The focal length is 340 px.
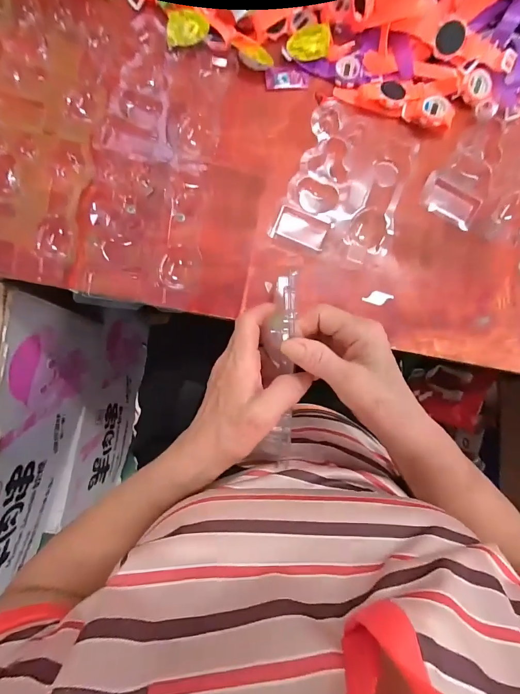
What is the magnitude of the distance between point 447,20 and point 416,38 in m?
0.03

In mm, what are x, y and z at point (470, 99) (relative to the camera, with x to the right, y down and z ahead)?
(260, -305, 421)

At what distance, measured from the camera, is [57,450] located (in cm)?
65.4

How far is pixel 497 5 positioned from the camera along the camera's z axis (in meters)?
0.41

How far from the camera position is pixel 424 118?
0.41 metres

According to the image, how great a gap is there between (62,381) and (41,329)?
124mm

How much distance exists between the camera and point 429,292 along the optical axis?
407mm

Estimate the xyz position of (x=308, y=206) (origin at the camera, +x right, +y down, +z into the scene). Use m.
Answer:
(0.057, -0.165, 0.400)

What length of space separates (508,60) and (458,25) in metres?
0.07

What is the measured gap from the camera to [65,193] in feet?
1.28

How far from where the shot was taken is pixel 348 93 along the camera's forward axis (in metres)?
0.42

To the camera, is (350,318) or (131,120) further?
(131,120)

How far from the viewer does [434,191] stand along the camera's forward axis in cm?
40.5

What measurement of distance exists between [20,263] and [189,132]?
0.801 feet

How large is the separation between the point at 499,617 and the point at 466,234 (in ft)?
1.25

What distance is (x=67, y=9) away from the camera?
41.3cm

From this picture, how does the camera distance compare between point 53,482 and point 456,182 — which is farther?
point 53,482

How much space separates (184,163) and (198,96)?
86mm

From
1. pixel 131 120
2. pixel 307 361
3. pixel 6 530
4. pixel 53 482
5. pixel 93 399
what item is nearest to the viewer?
pixel 307 361

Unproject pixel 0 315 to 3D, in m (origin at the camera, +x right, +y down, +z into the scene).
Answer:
(-0.338, -0.041, 0.445)

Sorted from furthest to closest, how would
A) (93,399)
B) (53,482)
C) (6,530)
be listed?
(93,399)
(53,482)
(6,530)

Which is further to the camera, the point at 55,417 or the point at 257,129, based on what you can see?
the point at 55,417

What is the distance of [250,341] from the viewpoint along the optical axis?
0.872 feet
